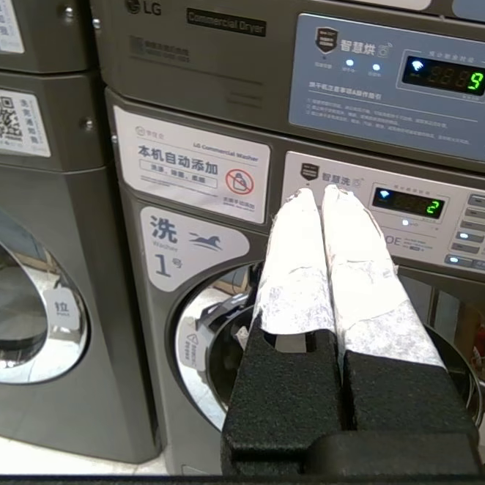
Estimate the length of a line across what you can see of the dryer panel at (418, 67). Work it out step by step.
Real size ≈ 13.1 cm
Endpoints: (404, 161), (427, 14)
Size in pixels = √((427 - 404)² + (161 - 14)²) = 149 px
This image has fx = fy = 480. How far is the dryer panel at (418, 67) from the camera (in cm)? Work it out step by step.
Depth = focal length · real size / size in pixels = 480 · 13.1 / 149 = 42.2 cm
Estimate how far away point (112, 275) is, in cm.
76.0
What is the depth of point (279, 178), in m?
0.511
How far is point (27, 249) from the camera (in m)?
0.729
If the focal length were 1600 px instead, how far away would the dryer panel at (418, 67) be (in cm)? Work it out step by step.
Depth = focal length · real size / size in pixels = 1600 · 13.1 / 149 = 140.7 cm
